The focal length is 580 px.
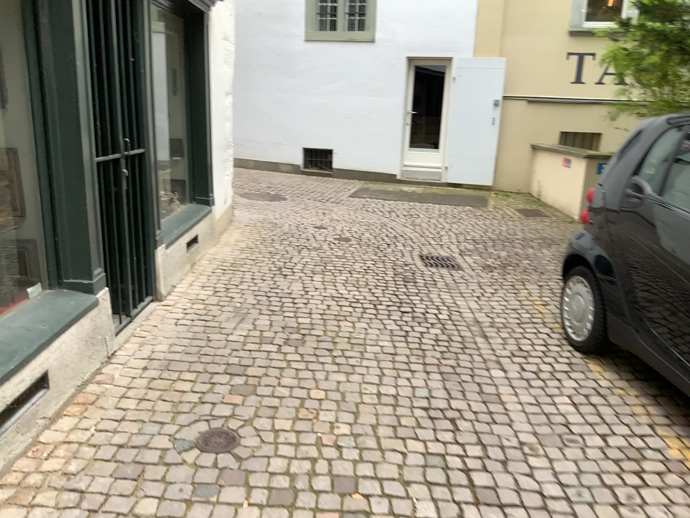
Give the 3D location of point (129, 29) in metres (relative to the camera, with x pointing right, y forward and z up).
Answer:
(-1.18, 3.23, 1.29)

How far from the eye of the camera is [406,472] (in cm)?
246

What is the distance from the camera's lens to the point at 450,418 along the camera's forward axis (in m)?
2.95

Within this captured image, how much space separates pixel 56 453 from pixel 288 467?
3.14 ft

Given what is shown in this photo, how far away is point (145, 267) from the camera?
3811 millimetres

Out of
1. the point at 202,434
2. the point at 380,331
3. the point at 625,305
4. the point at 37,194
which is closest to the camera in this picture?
the point at 202,434

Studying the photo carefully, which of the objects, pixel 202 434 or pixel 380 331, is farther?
pixel 380 331

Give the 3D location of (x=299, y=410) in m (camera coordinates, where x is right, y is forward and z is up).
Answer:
(-0.20, 2.89, -0.76)

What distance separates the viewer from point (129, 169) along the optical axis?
139 inches

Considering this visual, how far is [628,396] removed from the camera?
10.6 ft

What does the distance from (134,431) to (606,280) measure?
9.17ft

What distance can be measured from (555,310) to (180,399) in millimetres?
3133

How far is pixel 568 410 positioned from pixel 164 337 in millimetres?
2409

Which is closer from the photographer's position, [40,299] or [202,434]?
[202,434]

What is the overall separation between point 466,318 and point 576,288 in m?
0.94

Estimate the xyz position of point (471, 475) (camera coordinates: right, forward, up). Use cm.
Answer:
(57, 248, -93)

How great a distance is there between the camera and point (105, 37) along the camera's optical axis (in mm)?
3061

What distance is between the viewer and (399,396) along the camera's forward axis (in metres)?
3.12

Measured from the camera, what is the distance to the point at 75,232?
2.93m

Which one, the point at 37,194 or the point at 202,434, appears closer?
the point at 202,434

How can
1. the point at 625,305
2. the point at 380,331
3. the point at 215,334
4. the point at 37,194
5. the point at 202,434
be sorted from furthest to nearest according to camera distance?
the point at 380,331
the point at 215,334
the point at 625,305
the point at 37,194
the point at 202,434

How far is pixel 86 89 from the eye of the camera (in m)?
2.84

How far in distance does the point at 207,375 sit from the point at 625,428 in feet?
7.24
